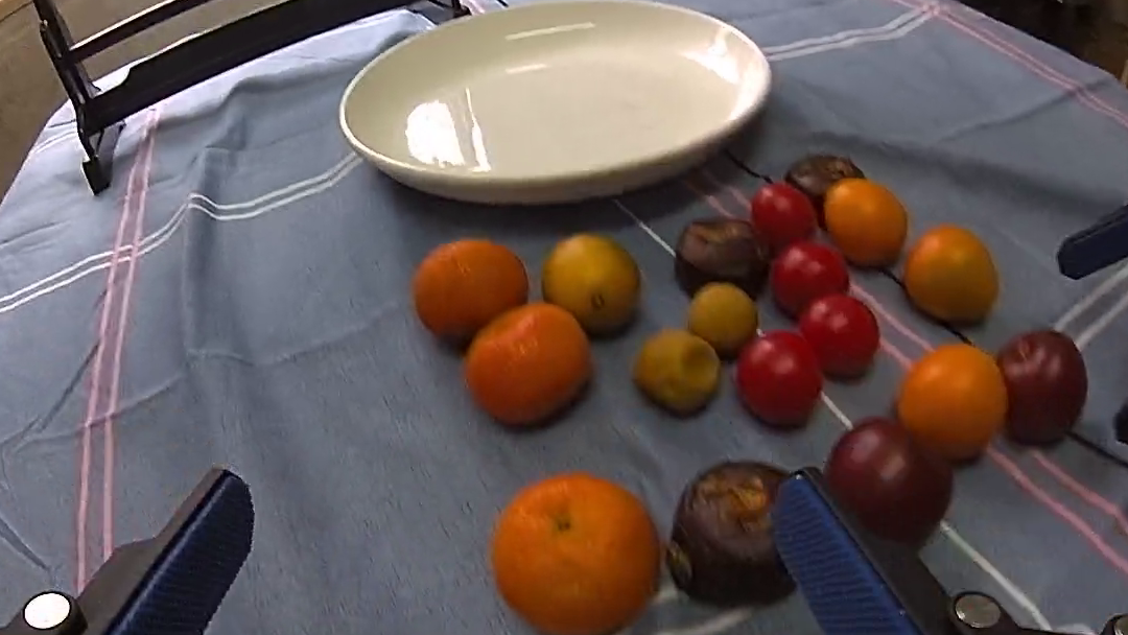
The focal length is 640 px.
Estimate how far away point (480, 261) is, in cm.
23.6
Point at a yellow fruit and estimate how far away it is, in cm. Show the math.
Position in the image: (588, 277)
Opposite edges: (552, 249), (635, 312)
Size in the image = sqrt((635 - 552)^2 + (312 - 249)^2) = 104 px
Physical size: about 3.8 cm
Distance = focal length * physical size / size in the image = 640 * 3.8 / 104 = 23.4 cm
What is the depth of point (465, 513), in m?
0.195
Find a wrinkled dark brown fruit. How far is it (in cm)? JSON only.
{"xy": [722, 556], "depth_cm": 15.4}
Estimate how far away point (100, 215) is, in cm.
39.3
